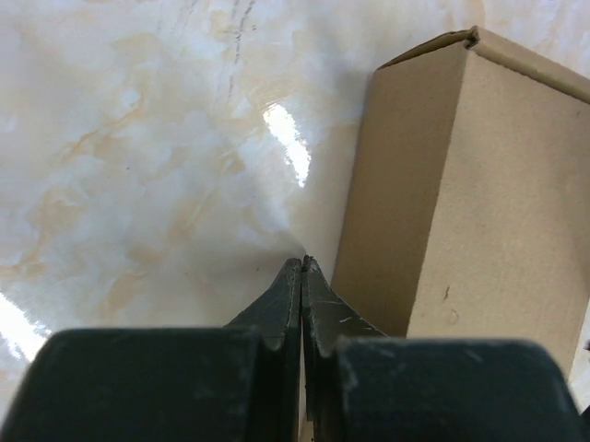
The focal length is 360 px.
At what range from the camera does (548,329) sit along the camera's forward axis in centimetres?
13.9

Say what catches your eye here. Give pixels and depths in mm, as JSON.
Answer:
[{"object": "box", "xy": [470, 203], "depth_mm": 115}]

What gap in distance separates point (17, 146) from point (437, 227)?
0.133m

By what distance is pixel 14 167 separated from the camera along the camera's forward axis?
0.366 feet

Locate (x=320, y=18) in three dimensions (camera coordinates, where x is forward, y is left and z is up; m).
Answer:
(0.141, -0.008, 0.080)

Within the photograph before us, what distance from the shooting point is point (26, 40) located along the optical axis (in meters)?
0.108

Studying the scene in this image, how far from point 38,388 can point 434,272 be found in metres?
0.105

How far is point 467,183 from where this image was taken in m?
0.114

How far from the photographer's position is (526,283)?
0.130 metres

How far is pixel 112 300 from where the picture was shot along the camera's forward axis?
0.420 ft

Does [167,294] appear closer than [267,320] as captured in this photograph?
No

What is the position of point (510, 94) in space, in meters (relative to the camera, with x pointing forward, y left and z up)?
(0.114, -0.068, 0.041)

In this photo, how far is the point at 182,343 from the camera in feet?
0.111

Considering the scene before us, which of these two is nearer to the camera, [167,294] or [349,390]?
[349,390]

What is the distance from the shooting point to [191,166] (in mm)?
131

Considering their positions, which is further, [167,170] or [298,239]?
[298,239]

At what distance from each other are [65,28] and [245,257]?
9.7 centimetres

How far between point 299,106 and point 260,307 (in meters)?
0.085
